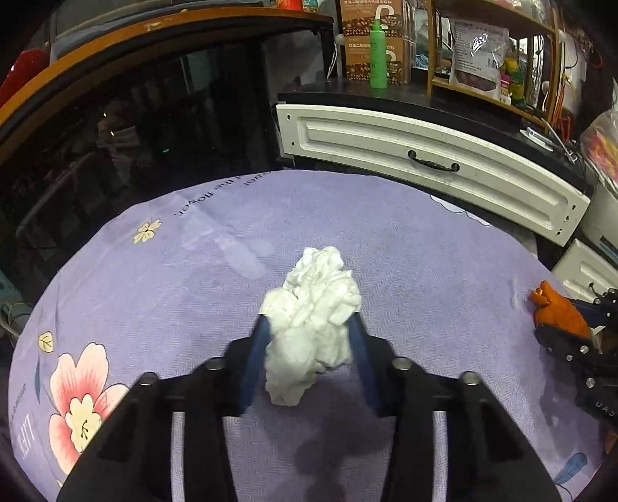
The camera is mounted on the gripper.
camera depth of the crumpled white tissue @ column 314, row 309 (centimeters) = 11.4
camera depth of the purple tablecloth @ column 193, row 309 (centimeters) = 15.4
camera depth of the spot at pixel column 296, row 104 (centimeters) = 49.3
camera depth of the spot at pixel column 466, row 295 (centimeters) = 13.9
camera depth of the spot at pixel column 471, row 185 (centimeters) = 40.1
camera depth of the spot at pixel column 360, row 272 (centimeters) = 16.2
